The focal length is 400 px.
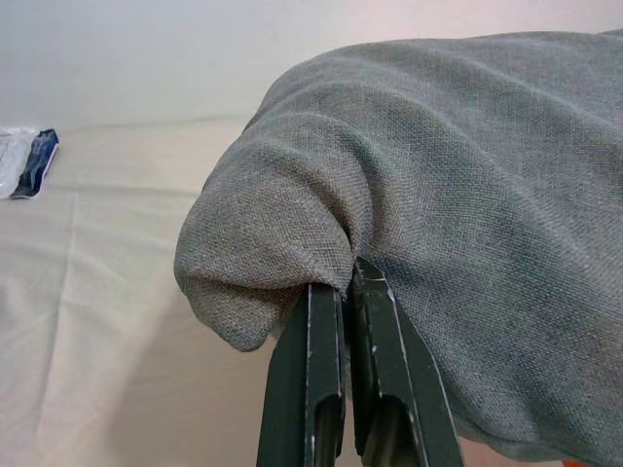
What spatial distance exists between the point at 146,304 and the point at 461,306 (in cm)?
47.6

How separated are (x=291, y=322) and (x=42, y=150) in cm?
79.6

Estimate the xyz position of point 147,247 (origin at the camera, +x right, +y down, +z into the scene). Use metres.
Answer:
(-0.244, 0.022, 0.570)

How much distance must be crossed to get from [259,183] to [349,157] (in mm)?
28

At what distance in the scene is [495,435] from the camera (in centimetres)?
9.4

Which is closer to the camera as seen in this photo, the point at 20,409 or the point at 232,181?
the point at 232,181

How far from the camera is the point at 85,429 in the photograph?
395mm

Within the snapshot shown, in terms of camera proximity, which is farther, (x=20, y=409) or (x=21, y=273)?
(x=21, y=273)

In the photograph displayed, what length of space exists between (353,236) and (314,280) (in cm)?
2.0

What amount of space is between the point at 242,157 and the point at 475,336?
0.254ft

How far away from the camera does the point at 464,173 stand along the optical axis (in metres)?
0.111

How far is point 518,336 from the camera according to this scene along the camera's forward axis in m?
0.093

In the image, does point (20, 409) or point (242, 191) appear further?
point (20, 409)

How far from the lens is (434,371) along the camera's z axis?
2.77 inches

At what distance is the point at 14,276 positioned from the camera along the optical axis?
535mm

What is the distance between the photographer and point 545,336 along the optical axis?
0.297 feet

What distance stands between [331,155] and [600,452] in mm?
92

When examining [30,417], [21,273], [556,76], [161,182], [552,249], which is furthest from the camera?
[161,182]

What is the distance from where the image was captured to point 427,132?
0.390 feet

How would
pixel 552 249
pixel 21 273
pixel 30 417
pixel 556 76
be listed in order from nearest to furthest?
pixel 552 249 < pixel 556 76 < pixel 30 417 < pixel 21 273

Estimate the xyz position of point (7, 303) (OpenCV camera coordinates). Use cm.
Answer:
(-39.6, 9.0, 50.4)

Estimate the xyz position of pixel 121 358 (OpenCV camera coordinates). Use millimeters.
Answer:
(-221, 142, 446)

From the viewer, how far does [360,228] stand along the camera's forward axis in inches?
4.16
